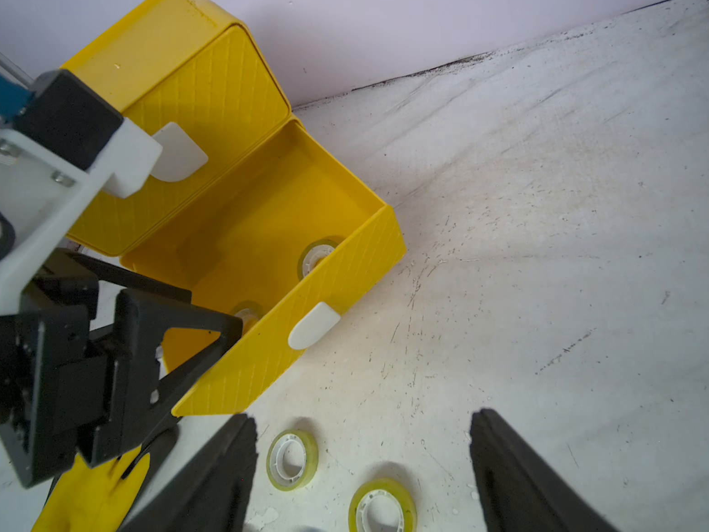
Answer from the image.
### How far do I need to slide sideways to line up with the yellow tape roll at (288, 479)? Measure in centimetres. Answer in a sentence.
The off-center distance of the yellow tape roll at (288, 479) from the gripper centerline is 6.3 cm to the left.

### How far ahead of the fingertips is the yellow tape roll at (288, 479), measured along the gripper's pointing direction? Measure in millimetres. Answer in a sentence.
The approach-axis offset between the TCP and the yellow tape roll at (288, 479) is 90 mm.

